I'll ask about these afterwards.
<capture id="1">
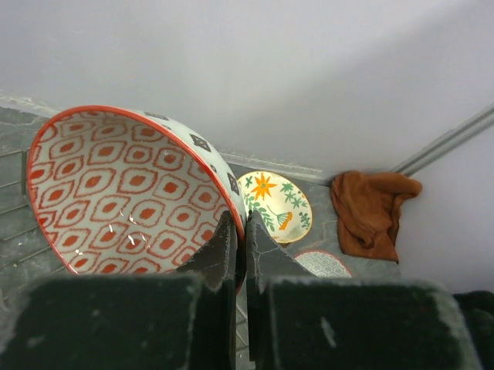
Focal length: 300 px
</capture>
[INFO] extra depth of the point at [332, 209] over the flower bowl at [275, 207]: 7.7 inches.
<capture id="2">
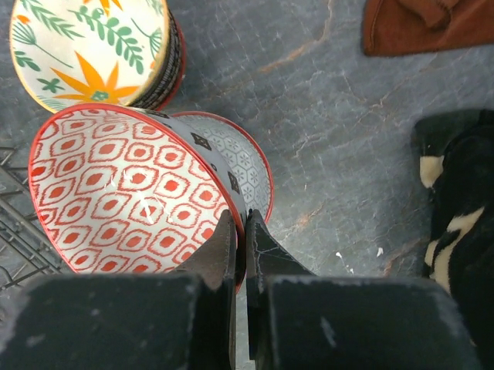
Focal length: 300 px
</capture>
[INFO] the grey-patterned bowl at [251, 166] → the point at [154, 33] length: 5.6 inches.
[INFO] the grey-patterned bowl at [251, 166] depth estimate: 7.6 inches.
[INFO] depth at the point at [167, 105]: 12.4 inches.
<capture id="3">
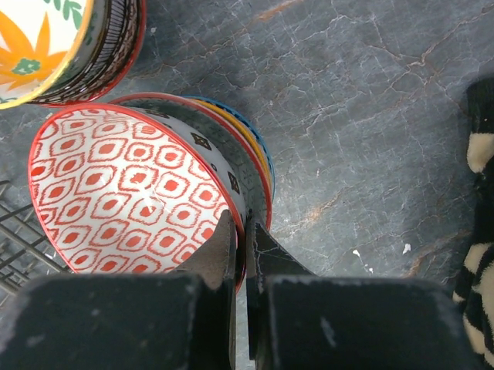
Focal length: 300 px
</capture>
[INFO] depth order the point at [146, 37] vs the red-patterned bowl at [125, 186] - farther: The point at [146, 37].
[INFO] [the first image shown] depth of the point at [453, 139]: 25.7 inches.
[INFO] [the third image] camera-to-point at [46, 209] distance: 6.3 inches.
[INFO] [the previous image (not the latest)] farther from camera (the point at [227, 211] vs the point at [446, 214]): The point at [446, 214].
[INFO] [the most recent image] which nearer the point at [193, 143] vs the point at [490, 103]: The point at [193, 143].
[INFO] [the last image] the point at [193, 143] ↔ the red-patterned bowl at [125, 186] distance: 3.2 inches.
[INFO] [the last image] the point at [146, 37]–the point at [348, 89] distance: 6.5 inches.
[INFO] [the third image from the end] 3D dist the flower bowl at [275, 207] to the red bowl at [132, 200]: 12.4 inches.
